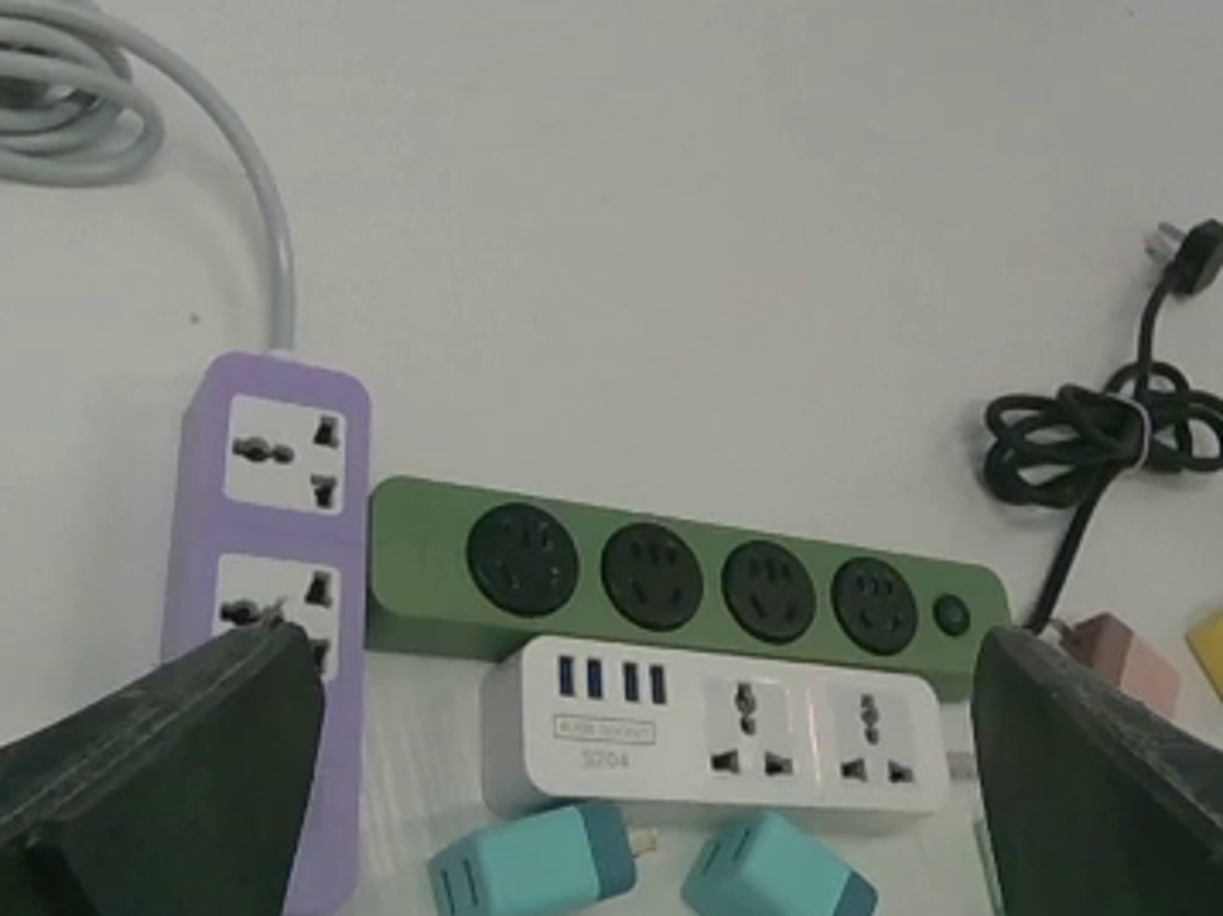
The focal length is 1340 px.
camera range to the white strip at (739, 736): 41.9 cm.
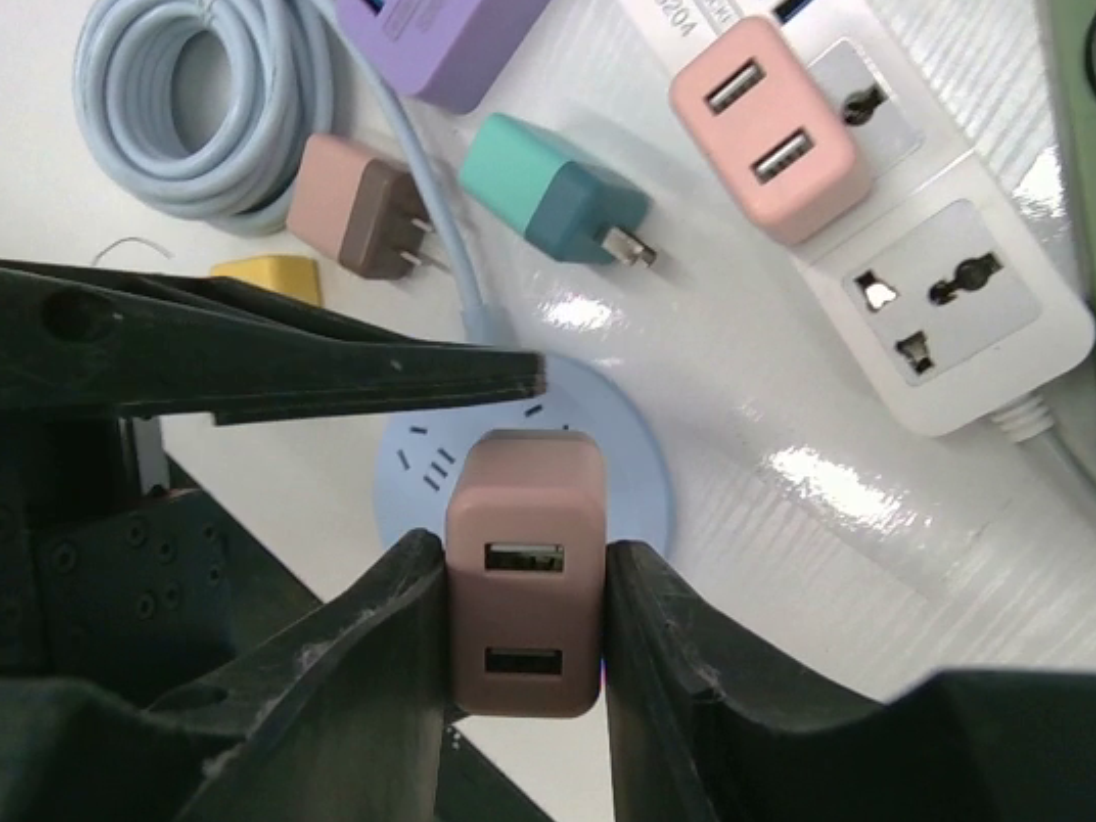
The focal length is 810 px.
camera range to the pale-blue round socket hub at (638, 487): 25.1 cm.
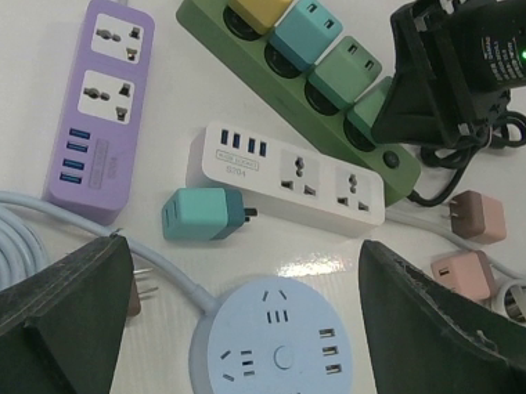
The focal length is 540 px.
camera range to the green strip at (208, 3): 43.0 cm.
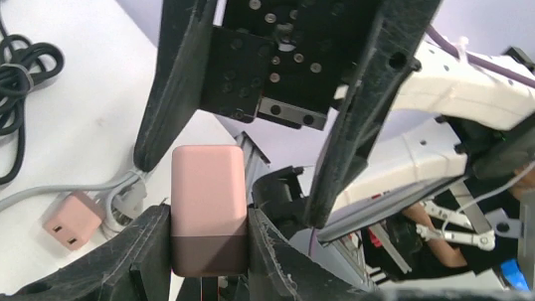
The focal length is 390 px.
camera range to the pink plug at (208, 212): 13.2 cm.
